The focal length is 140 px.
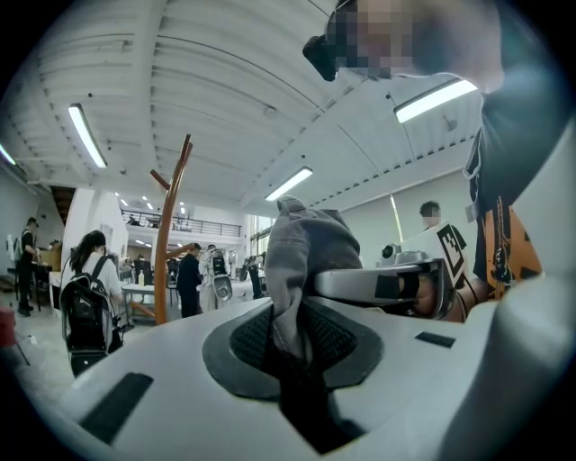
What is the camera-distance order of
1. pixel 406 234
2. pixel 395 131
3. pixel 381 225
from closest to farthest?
1. pixel 395 131
2. pixel 406 234
3. pixel 381 225

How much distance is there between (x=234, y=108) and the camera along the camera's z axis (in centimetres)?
117.4

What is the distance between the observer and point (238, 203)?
3570mm

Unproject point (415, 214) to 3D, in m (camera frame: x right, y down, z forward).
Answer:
(2.611, -0.290, 2.224)

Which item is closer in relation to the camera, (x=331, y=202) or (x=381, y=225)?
(x=381, y=225)

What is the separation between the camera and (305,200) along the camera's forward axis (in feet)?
12.323

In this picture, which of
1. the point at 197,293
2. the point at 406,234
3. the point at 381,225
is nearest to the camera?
the point at 197,293

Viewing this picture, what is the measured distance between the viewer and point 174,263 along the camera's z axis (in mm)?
4076

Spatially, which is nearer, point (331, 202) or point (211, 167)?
point (211, 167)

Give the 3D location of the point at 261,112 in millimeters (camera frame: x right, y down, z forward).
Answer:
(-320, -1344, 1269)

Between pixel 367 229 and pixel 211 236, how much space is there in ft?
18.107

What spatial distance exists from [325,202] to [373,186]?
1375 millimetres

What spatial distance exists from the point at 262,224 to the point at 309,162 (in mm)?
3579

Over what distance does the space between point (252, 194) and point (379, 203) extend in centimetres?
292.7

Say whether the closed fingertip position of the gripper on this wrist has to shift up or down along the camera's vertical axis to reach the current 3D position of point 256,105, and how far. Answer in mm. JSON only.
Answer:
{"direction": "up", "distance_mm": 1415}

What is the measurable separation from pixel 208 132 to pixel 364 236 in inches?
144.36

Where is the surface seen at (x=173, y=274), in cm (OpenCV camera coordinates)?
(-417.3, 163.9, 389.5)

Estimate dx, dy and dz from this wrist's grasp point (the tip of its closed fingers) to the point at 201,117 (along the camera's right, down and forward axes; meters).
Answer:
(-1.063, -1.387, 1.077)

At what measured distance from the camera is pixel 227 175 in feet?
7.895

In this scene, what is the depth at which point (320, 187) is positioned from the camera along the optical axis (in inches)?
121.41

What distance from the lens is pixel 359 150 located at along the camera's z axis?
1.883m

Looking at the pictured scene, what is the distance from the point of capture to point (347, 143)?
5.779 ft

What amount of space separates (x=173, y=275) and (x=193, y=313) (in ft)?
10.482

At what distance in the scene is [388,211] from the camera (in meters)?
2.669

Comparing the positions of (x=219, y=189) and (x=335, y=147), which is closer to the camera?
(x=335, y=147)

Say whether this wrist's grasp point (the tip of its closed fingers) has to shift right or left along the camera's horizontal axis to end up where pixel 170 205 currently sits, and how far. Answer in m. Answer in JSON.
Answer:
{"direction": "left", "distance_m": 0.376}

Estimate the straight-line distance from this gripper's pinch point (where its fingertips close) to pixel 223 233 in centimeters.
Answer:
599.7
